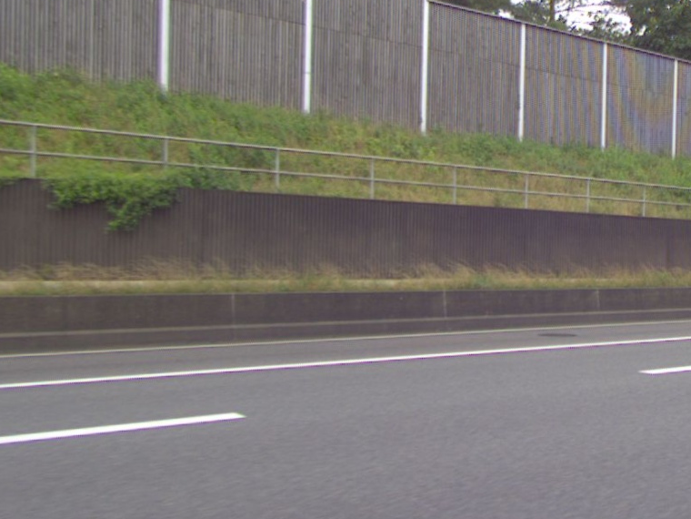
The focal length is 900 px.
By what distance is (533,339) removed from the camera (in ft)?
57.9

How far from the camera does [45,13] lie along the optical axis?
2880mm

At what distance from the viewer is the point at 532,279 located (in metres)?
22.4

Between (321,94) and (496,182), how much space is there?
5629 millimetres

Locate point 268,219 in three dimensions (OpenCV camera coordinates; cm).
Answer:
(-156, -82, 1990)

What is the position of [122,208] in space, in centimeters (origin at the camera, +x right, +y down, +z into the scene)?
(-409, -93, 1819)

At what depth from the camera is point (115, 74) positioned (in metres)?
23.9

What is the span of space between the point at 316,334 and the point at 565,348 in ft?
18.0

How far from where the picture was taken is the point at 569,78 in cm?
3123

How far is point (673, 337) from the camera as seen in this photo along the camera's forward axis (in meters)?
17.8

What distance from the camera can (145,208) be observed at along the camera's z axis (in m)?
18.6

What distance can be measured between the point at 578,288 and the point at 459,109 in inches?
338

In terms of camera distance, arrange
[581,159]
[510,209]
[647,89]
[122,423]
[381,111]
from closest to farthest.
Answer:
[122,423] < [510,209] < [381,111] < [581,159] < [647,89]

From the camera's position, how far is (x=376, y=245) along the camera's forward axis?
835 inches

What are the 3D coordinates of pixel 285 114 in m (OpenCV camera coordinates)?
(-1.49, -3.66, 24.49)

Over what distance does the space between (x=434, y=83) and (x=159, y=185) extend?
1238 cm

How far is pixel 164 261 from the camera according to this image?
61.8 ft

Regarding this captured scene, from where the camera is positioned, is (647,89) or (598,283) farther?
(647,89)

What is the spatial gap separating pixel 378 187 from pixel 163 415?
14.1 m

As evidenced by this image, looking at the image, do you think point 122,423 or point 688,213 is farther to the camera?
point 688,213

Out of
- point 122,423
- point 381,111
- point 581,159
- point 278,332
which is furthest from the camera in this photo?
point 581,159

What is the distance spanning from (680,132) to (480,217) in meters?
15.7

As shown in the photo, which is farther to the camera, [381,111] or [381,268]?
[381,111]
